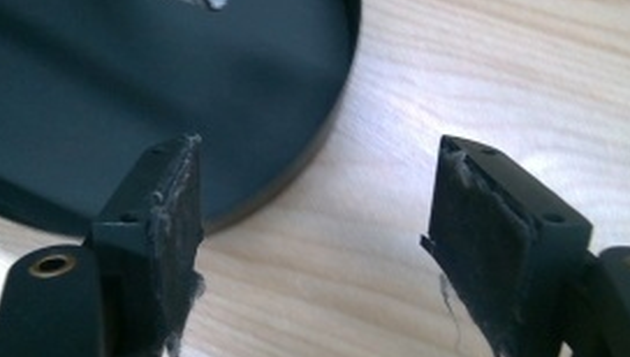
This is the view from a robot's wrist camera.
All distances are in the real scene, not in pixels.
From the spot at (x=302, y=244), how far is the spot at (x=24, y=149)? A rough figure will do.

0.11 meters

What depth would a depth sensor at the camera report for the spot at (x=165, y=84)? A rough figure will do.

0.18 meters

Determine whether the spot at (x=302, y=244) is positioned farther from the camera than the spot at (x=45, y=272). Write 1 for yes and 0 for no.

1

Which would the camera see as farther away: the spot at (x=3, y=207) or the spot at (x=140, y=251)?

The spot at (x=3, y=207)

Range to the spot at (x=411, y=209)? A rough figure will do.

0.17 meters

What's the z-distance of the spot at (x=24, y=149) from the camera? A rough figure will do.

0.17 meters

